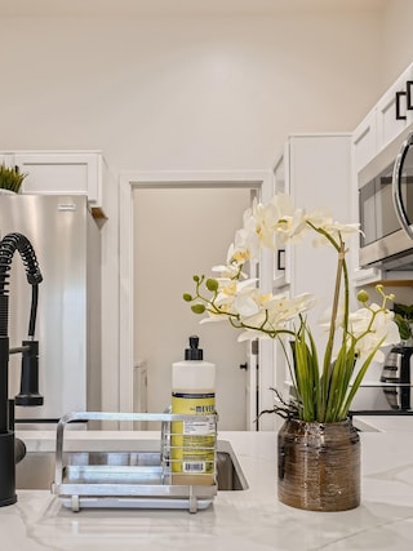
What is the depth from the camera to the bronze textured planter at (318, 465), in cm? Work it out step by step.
Edges: (318, 422), (319, 512)
Actual span across the line of sight ≈ 13.2 cm
Span in pixels = √((319 - 318)² + (512 - 422)²) = 90 px
Focal length ≈ 680 px
Depth = focal length × actual span / span in pixels = 680 × 13.2 / 90 = 99.7 cm
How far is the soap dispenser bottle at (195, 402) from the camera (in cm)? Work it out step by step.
Edges: (193, 335), (193, 483)
Actual span across the line of sight ≈ 22.7 cm
Span in pixels = 483 - 335 = 148 px
Depth = focal length × actual span / span in pixels = 680 × 22.7 / 148 = 104.3 cm
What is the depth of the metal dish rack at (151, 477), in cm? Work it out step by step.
Edges: (54, 461), (216, 463)
Actual span across the line of sight ≈ 24.4 cm
Span in pixels = √((216 - 54)² + (463 - 461)²) = 162 px
Depth = focal length × actual span / span in pixels = 680 × 24.4 / 162 = 102.4 cm
